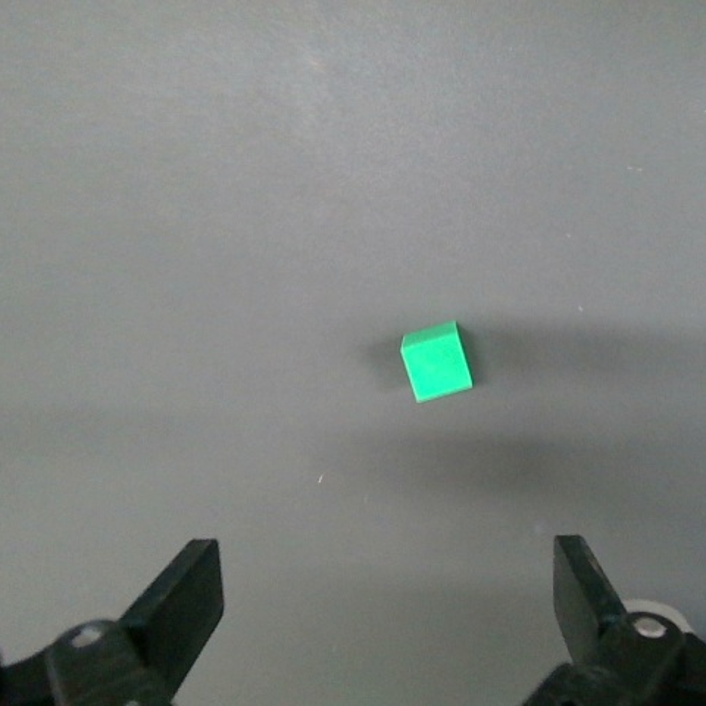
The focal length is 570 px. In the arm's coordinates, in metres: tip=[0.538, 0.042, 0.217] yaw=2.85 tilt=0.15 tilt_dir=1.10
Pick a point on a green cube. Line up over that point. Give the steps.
Green cube: at (436, 364)
Going straight down, the gripper lands at: (416, 389)
Error right in the picture: about 0.012 m
Error up in the picture: about 0.015 m
Picture right, in the arm's axes = (cos(yaw), sin(yaw)) = (cos(2.85), sin(2.85)) = (-0.958, 0.287)
Picture up, in the arm's axes = (-sin(yaw), cos(yaw)) = (-0.287, -0.958)
Move = error right * picture right + error up * picture up = 0.012 * (-0.958, 0.287) + 0.015 * (-0.287, -0.958) = (-0.016, -0.011) m
New position = tip + move = (0.538, 0.042) + (-0.016, -0.011) = (0.522, 0.031) m
Length of the move = sqrt((-0.016)^2 + (-0.011)^2) = 0.019 m
Already lined up (within 0.02 m)? 0.019 < 0.02, so yes
